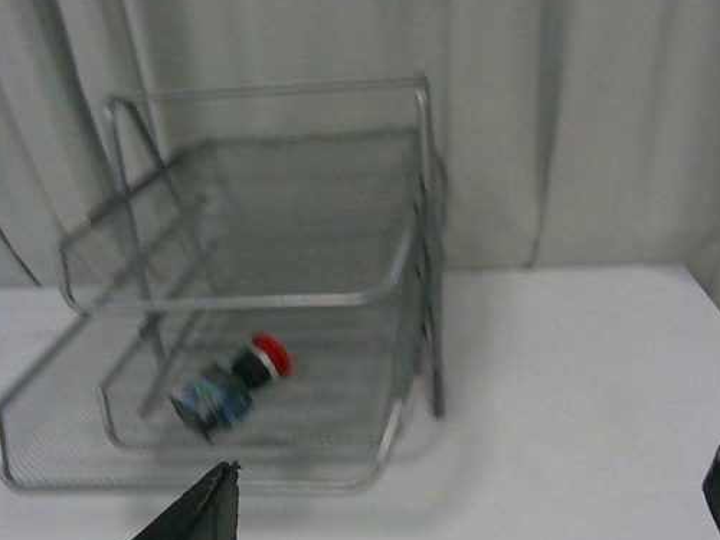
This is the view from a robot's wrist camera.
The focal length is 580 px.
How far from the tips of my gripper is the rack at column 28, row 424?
36.8cm
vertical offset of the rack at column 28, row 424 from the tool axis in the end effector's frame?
16.4cm down
